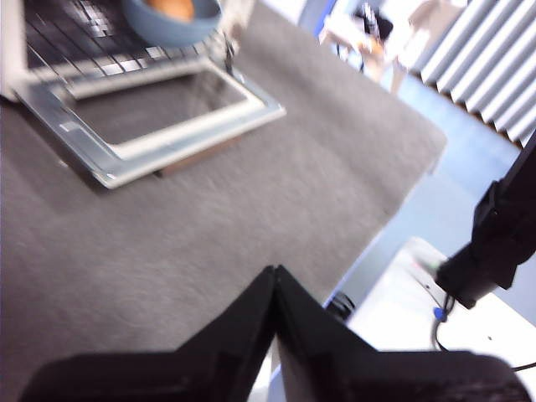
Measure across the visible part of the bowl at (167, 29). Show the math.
Physical size ≈ 11.6 cm
Opposite edges: (128, 24), (217, 24)
Apparent size = 217 - 128 = 89 px
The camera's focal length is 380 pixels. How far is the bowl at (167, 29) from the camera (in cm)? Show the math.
Distance from the camera = focal length × physical size / apparent size = 380 × 11.6 / 89 = 49.5 cm
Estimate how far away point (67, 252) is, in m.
0.34
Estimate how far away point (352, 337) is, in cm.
8.3
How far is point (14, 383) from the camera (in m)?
0.27
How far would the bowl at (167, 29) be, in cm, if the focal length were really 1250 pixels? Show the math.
Distance from the camera = focal length × physical size / apparent size = 1250 × 11.6 / 89 = 162.9 cm
